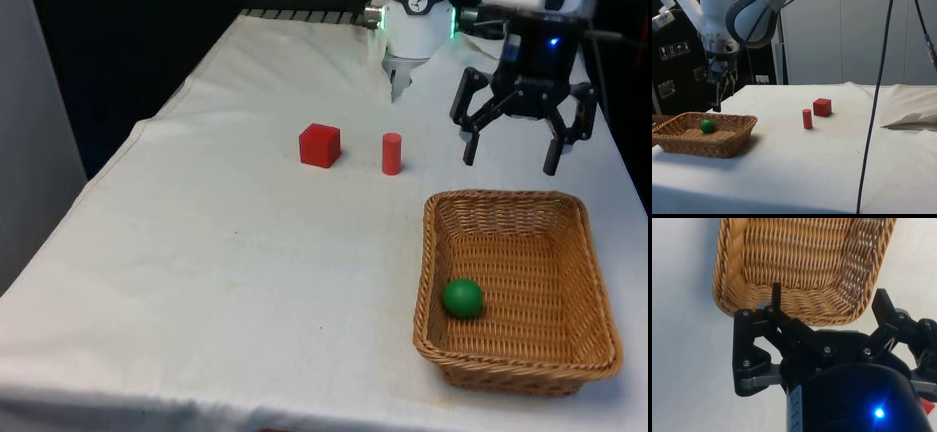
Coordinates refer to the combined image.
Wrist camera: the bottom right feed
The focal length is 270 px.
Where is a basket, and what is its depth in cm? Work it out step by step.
Pixel: (799, 305)
Edges: (713, 272), (878, 272)
Apparent span = 878 - 713 = 165 px
Real span ≈ 19.2 cm
Depth = focal length · real span / apparent span = 270 · 19.2 / 165 = 31.4 cm
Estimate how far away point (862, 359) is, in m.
0.13
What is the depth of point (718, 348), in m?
0.40
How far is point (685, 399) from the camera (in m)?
0.43
